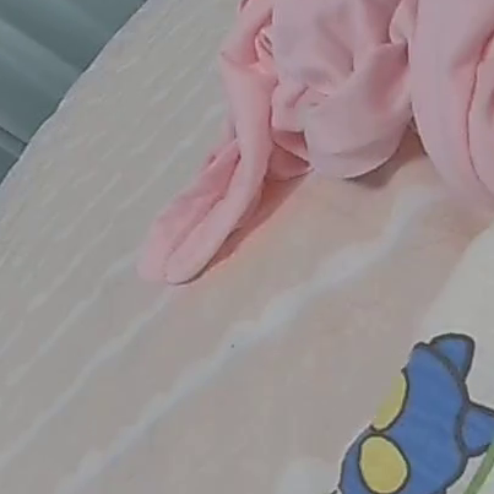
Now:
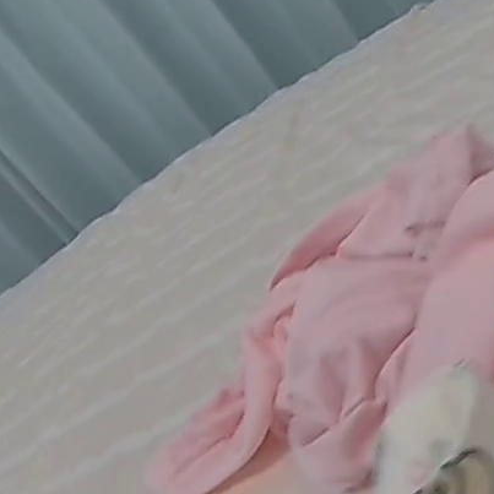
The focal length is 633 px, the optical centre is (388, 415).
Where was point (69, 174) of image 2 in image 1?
[5, 86]
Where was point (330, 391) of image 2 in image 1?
[334, 52]
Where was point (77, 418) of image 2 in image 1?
[61, 275]
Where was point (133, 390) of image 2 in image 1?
[113, 222]
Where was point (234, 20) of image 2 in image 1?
out of view
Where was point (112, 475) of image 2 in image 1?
[107, 301]
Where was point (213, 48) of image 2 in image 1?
out of view
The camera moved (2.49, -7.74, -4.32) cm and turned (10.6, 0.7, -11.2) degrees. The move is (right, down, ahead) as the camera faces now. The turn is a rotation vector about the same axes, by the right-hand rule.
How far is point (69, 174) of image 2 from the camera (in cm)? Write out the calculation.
Same point in image 1: (5, 86)
Lens distortion: too large to triangulate
Estimated depth ~ 126.2 cm
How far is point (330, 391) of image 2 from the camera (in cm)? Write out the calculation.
Same point in image 1: (334, 52)
Lens distortion: too large to triangulate
Estimated depth ~ 26.0 cm
